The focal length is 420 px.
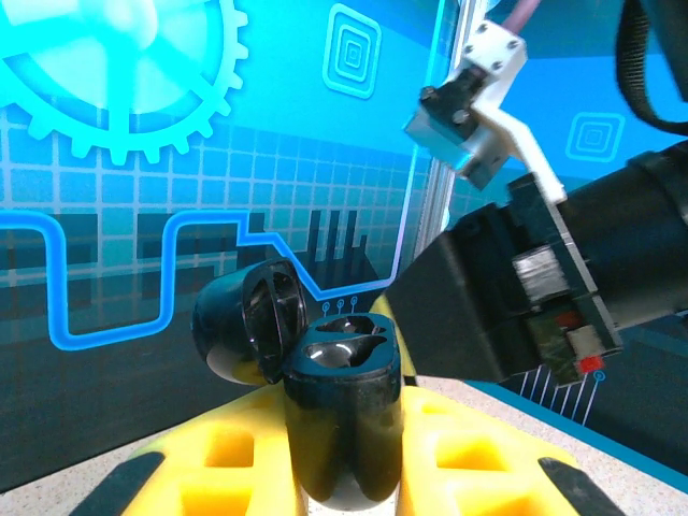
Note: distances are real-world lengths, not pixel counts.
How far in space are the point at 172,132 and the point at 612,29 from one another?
668 mm

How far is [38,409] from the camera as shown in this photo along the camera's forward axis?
17.18 inches

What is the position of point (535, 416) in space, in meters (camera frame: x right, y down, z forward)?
(0.337, 0.279, 0.729)

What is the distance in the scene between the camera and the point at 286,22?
53.6 centimetres

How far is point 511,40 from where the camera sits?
0.518ft

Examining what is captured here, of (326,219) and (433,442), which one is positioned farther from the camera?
(326,219)

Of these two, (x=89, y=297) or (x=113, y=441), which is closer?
(x=89, y=297)

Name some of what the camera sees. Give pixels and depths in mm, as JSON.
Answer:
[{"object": "black charging case", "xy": [342, 430], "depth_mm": 63}, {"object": "lid", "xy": [239, 323], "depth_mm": 70}]

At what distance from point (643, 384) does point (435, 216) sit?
45.1 cm

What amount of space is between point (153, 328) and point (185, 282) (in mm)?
67

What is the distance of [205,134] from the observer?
1.635ft

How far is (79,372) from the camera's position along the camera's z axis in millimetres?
458

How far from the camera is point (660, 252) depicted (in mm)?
132

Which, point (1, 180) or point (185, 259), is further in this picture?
point (185, 259)

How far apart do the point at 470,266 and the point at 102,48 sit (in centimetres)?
42.4

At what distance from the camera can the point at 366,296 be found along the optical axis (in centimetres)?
81.0

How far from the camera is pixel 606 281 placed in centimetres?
13.9

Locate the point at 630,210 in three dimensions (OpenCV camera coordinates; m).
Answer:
(0.095, -0.016, 0.137)
